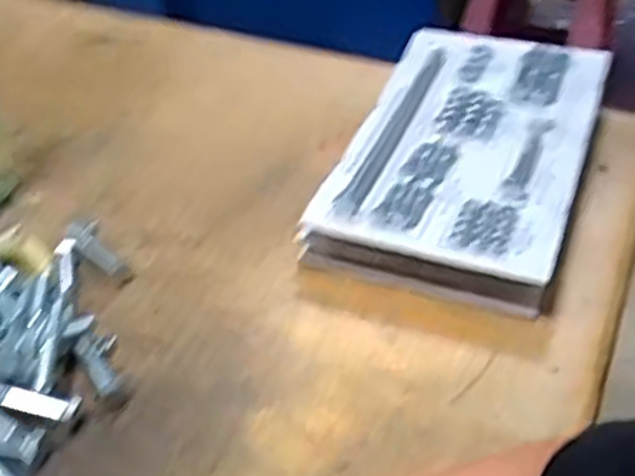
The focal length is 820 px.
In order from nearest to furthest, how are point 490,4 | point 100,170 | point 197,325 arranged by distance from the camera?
point 197,325, point 100,170, point 490,4

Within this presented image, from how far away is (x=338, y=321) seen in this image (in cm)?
61.0

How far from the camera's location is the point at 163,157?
2.590ft

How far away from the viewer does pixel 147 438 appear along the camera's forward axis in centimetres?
52.9

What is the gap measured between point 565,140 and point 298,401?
13.33 inches

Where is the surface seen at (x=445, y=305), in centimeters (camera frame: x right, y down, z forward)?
(9.7, 5.1, 62.0)

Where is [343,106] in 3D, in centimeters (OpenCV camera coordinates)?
(2.7, -14.1, 88.0)

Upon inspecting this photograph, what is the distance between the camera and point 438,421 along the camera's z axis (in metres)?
0.538

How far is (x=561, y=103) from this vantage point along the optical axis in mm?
752

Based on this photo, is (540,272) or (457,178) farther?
(457,178)

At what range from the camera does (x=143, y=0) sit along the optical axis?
7.279 feet

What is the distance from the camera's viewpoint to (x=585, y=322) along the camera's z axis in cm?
61.7

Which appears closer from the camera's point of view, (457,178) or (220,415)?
(220,415)

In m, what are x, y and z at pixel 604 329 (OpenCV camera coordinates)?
(0.216, 0.069, 0.618)

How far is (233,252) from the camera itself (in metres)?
0.674

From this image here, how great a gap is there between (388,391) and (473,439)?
64 millimetres

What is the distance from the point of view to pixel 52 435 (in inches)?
20.82

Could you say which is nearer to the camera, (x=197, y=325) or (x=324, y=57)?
(x=197, y=325)

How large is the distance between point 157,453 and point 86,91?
0.486 metres

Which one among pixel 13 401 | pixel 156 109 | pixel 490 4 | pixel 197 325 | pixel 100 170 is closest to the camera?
pixel 13 401

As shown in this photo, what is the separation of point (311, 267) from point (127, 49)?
428 millimetres

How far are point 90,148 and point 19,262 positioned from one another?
19.0cm

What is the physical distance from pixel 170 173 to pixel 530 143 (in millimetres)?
327
